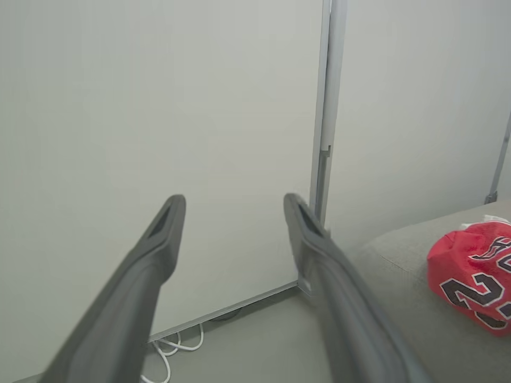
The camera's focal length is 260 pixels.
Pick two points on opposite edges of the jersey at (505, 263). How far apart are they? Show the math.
Physical size ≈ 15.7 cm
Endpoints: (505, 219), (505, 334)
Size in pixels = 334 - 219 = 115 px
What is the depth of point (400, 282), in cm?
45.4
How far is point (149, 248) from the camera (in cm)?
7.9
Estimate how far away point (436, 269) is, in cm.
37.3
